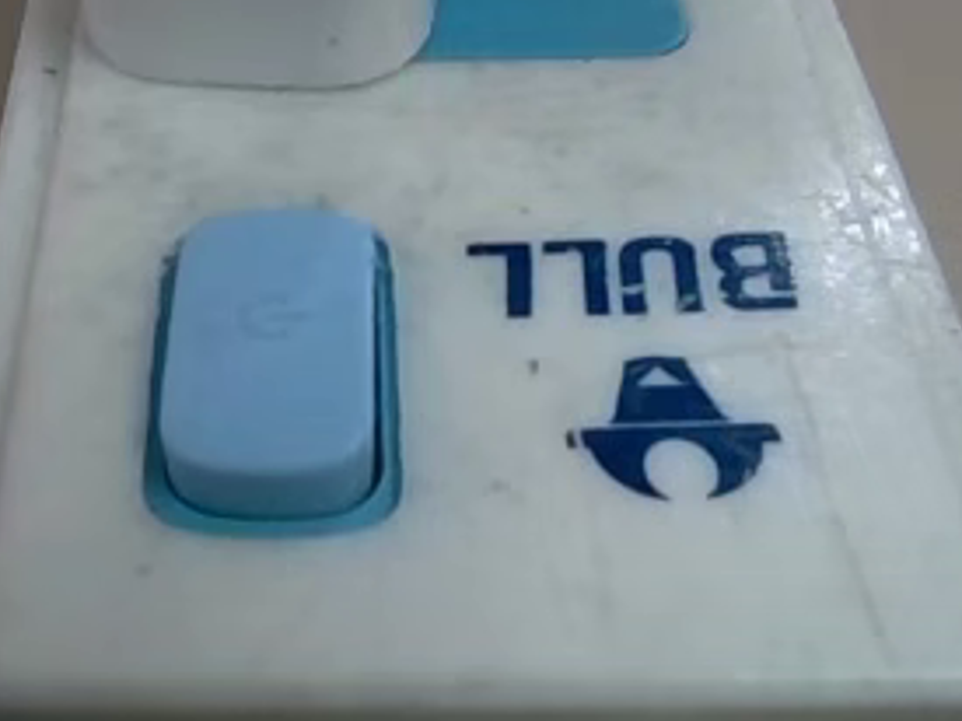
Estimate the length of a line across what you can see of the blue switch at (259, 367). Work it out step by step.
Actual size ≈ 1.1 cm
Edge pixels: (163, 365), (380, 370)
Apparent size = √((380 - 163)² + (370 - 365)²) = 217 px
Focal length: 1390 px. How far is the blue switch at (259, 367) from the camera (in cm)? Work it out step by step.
Distance from the camera = focal length · actual size / apparent size = 1390 · 1.1 / 217 = 7.0 cm
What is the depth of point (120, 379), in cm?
7.5
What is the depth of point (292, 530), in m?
0.069
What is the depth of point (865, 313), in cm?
7.7
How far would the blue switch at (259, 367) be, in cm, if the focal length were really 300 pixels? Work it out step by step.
Distance from the camera = focal length · actual size / apparent size = 300 · 1.1 / 217 = 1.5 cm
